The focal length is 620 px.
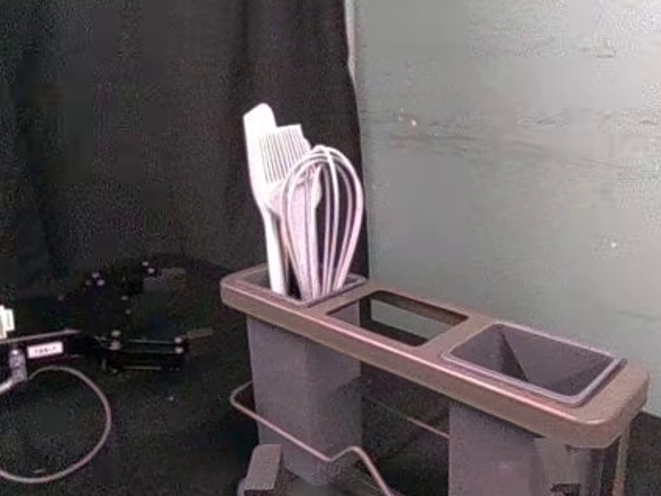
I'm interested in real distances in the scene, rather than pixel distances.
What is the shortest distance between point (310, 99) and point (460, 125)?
0.25 meters

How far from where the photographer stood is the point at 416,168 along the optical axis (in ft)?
3.15

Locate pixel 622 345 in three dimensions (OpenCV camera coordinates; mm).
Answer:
(388, 129, 796)

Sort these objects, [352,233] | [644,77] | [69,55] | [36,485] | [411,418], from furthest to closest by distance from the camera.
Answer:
[69,55] → [644,77] → [411,418] → [36,485] → [352,233]

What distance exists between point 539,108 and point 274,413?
0.59 meters

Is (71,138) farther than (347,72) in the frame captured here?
No

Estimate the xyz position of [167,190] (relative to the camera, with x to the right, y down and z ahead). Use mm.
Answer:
(-244, -88, 943)

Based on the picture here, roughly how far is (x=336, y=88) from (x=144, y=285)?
57.5cm

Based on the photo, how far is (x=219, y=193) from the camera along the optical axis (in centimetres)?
97.9

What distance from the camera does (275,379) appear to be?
373mm

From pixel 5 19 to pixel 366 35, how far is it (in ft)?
1.64

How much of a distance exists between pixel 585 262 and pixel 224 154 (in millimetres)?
555

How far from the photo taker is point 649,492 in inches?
16.05

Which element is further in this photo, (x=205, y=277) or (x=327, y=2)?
(x=327, y=2)

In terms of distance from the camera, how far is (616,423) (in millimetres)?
225

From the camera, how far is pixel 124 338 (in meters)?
0.43

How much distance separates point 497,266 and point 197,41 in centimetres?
54.7

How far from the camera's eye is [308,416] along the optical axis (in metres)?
0.36

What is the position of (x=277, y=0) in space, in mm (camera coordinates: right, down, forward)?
(-80, -373, 923)

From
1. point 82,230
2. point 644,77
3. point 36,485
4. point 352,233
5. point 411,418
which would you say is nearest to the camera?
point 352,233

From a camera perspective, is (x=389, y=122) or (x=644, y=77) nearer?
(x=644, y=77)

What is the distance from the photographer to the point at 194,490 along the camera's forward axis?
0.44m

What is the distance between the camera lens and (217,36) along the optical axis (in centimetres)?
90.5
